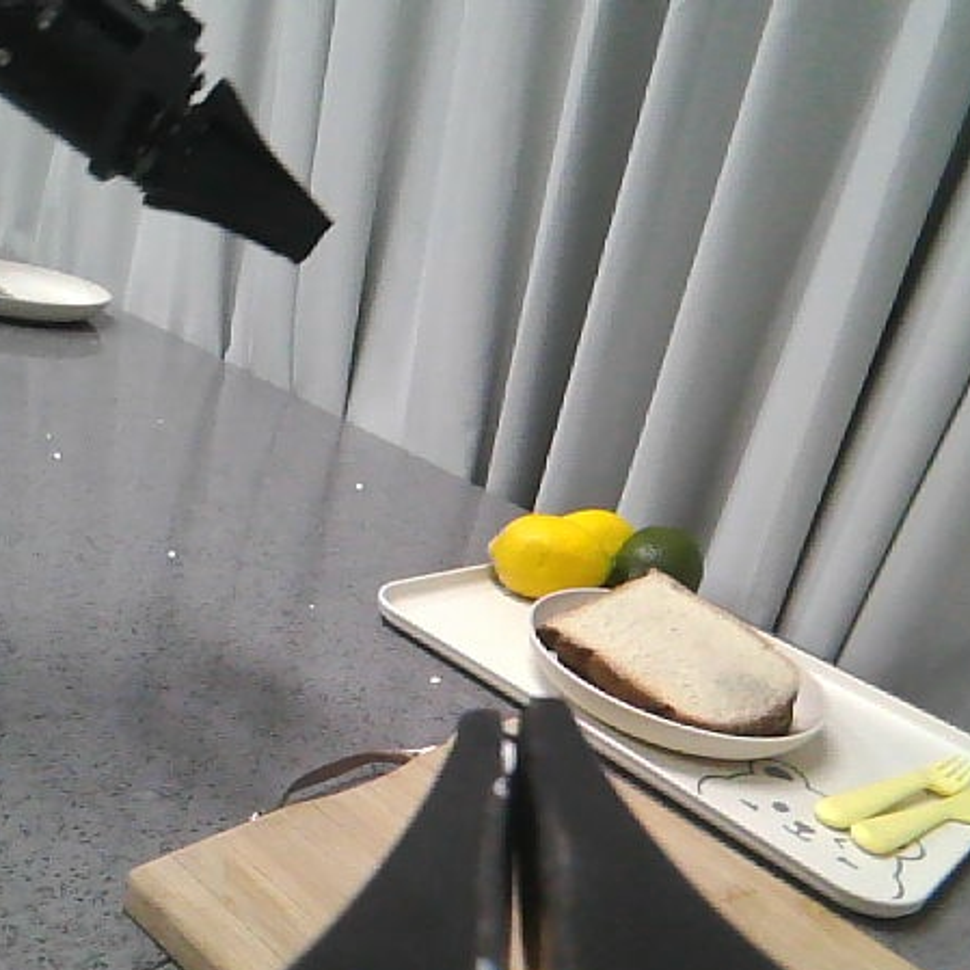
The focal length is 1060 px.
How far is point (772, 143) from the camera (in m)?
0.843
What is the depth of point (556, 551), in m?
0.761
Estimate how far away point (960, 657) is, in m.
0.817
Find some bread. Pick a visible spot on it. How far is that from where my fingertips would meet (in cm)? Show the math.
Where the fingertips would meet: pixel (532, 785), depth ≈ 11.7 cm
Bread: pixel (649, 642), depth ≈ 64.2 cm
Ahead = object depth − fingertip depth = 64.2 − 11.7 = 52.5 cm
Right of the fingertips ≈ 8.4 cm
Down from the fingertips ≈ 5.8 cm
Total distance = √(ahead² + right² + down²) = √(52.5² + 8.4² + 5.8²) = 53.5 cm
